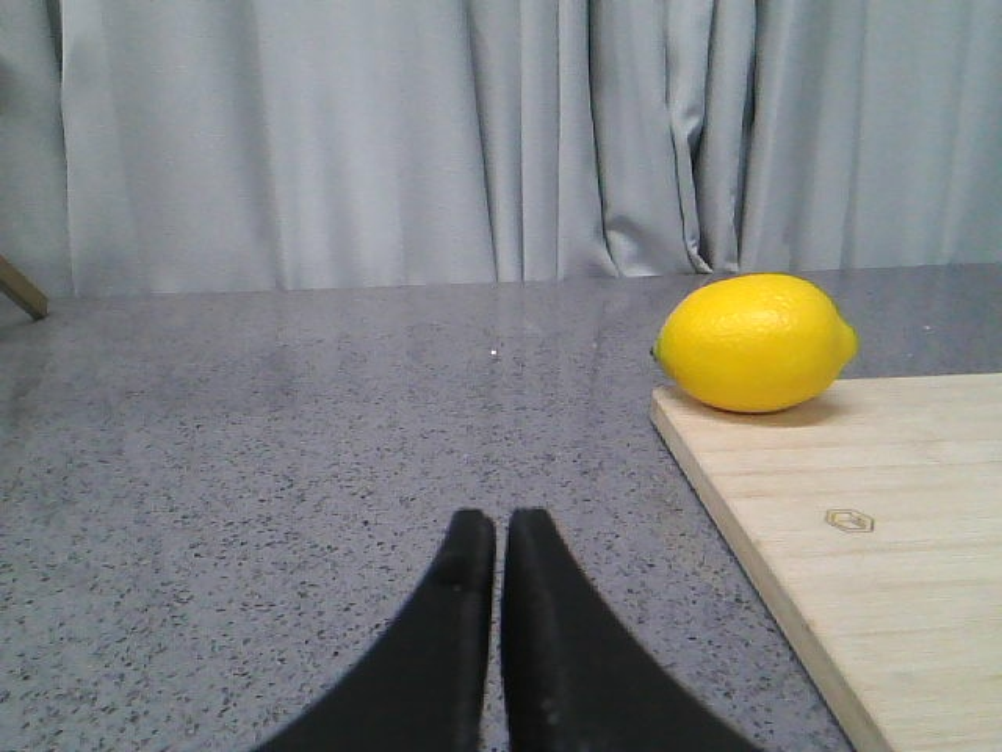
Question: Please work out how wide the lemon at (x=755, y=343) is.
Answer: roughly 7.4 centimeters

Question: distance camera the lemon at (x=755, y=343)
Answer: roughly 34.4 centimeters

